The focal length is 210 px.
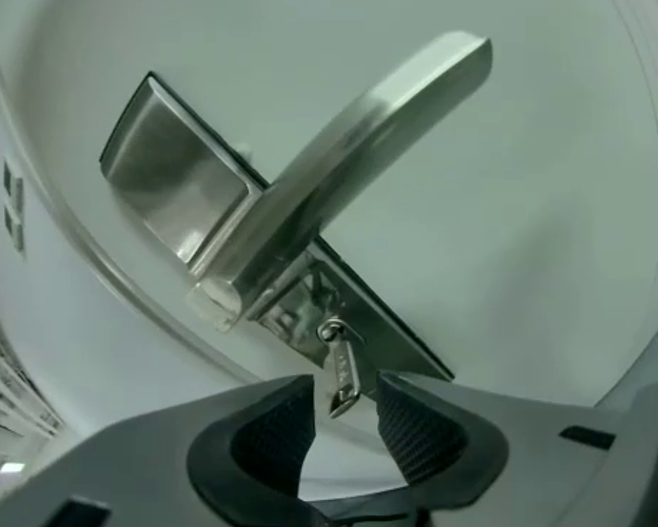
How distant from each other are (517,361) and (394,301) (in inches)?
7.17

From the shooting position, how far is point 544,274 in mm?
135

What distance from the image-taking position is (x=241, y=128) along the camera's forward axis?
10.3 cm

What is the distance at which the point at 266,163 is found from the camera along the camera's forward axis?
0.111m

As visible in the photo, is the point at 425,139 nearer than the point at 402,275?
Yes

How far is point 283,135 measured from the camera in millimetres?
105

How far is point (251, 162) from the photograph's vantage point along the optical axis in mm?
110

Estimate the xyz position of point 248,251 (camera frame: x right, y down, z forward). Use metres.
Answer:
(-0.026, -0.004, 0.066)

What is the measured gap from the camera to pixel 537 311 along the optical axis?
0.149m

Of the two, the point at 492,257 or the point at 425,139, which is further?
the point at 492,257

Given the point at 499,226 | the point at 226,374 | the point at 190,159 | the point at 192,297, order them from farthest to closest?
1. the point at 226,374
2. the point at 499,226
3. the point at 190,159
4. the point at 192,297

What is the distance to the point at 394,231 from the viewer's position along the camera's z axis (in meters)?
0.124

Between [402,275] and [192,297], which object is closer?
[192,297]

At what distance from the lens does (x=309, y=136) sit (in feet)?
0.347

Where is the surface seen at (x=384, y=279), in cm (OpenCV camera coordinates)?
(3.5, 1.1, 13.6)

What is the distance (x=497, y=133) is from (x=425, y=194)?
0.063 metres

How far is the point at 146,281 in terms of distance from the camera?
13.5 centimetres

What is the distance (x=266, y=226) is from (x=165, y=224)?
0.090 metres

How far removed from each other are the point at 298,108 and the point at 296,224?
79 millimetres

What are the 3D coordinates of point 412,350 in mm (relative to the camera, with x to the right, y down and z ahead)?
(62, 65, 147)

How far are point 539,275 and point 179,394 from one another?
555mm

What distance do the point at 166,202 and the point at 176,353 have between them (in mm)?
259

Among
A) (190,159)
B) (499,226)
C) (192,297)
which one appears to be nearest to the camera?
(192,297)
